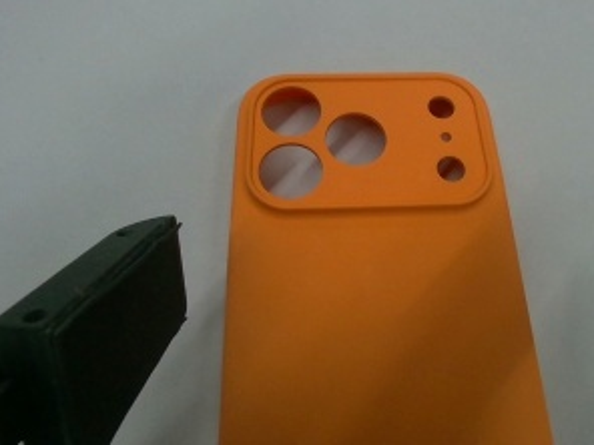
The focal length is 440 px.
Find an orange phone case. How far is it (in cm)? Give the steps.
Pixel: (376, 265)
Edges: (229, 258), (516, 258)
Apparent size = 516 - 229 = 287 px
Real size: about 7.4 cm
Distance from the camera = focal length * real size / apparent size = 440 * 7.4 / 287 = 11.3 cm
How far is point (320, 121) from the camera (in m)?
0.12
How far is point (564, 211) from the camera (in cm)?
13.1
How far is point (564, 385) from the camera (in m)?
0.11
